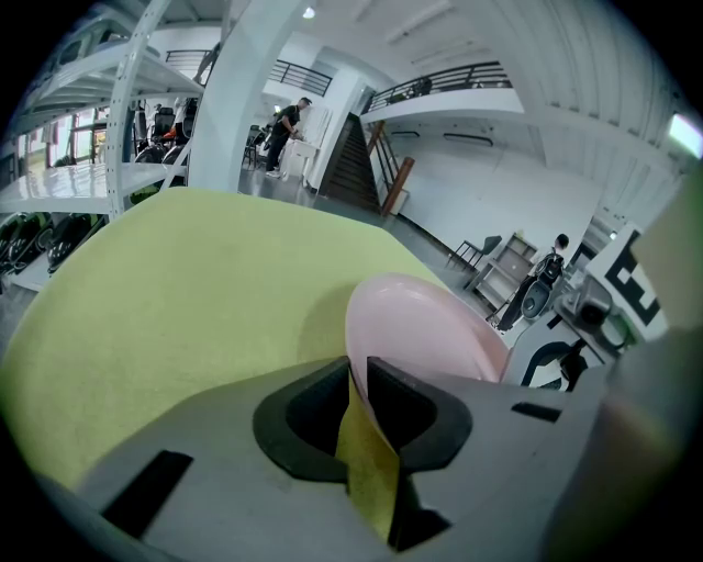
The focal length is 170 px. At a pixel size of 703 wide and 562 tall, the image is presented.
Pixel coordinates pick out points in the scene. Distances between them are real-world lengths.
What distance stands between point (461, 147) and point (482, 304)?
3.451 meters

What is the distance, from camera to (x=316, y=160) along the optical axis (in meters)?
2.600

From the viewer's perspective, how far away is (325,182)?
8.604 ft

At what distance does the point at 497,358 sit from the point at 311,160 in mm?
3614

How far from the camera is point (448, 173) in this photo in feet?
10.303

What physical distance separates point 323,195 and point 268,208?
109.90 inches

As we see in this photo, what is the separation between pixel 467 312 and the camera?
0.668 ft

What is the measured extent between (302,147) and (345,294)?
3.464 meters

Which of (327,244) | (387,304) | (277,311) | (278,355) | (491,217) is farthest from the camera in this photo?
(491,217)

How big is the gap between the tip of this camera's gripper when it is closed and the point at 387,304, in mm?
80

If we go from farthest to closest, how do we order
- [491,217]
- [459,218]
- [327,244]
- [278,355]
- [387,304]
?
[459,218] → [491,217] → [327,244] → [387,304] → [278,355]

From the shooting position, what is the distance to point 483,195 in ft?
8.580

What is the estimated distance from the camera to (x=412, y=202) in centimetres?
398.7

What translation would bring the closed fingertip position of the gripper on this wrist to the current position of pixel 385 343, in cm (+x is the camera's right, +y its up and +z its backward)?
(1.9, -0.8, -3.9)

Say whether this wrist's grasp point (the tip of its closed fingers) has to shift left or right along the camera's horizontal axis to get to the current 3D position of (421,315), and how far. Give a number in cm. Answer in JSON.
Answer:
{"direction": "right", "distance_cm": 7.2}

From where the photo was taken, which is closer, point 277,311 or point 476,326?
point 277,311

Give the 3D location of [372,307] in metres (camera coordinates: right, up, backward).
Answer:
(0.017, -0.030, -0.165)

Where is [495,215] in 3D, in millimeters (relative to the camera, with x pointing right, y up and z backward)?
(2648, 1193, -2478)

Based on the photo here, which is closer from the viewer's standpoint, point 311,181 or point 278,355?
point 278,355

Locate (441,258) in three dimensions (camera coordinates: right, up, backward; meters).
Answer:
(1.578, 0.373, -2.871)

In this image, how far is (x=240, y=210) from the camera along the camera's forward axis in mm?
258

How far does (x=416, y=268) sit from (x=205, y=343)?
0.395 metres

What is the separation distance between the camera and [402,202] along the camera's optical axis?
415.8cm

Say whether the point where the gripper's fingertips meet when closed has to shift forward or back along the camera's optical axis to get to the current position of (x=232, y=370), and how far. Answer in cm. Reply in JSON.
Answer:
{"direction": "back", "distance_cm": 2.0}

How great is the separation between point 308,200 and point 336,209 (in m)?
0.452

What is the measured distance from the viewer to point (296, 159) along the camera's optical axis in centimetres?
284.1

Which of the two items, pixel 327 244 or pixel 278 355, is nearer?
pixel 278 355
